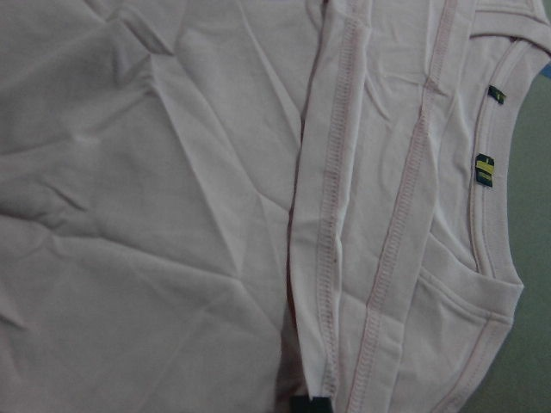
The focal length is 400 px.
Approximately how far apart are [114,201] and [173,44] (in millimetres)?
80

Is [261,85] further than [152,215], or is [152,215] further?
[261,85]

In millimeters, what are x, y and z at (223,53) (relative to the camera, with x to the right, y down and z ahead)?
(-26, -74, 195)

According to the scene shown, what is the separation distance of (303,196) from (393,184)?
0.050 meters

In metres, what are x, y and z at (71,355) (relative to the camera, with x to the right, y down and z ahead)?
(-0.077, 0.057, 0.150)

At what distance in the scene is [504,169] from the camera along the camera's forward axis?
0.231 metres

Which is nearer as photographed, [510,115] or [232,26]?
[232,26]

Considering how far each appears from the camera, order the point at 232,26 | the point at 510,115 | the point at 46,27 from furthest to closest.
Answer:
1. the point at 510,115
2. the point at 232,26
3. the point at 46,27

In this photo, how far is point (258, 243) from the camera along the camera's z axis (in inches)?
7.09

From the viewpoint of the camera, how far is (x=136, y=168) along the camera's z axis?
171mm

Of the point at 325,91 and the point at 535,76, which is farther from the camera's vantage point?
the point at 535,76

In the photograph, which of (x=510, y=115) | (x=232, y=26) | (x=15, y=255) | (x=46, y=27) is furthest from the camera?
(x=510, y=115)

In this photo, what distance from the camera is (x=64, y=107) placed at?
16.8cm

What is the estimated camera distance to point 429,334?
7.64 inches

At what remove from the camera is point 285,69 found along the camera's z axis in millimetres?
203

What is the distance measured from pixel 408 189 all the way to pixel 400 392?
9.9 cm

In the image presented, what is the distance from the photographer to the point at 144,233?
0.547 ft

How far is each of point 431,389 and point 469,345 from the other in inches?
1.22

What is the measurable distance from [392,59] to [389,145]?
0.169 feet

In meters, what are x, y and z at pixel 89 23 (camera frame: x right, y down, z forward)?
(-0.084, -0.082, 0.179)

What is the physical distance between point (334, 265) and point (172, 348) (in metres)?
0.080

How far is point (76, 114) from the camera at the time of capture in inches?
6.63

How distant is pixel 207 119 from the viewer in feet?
0.608
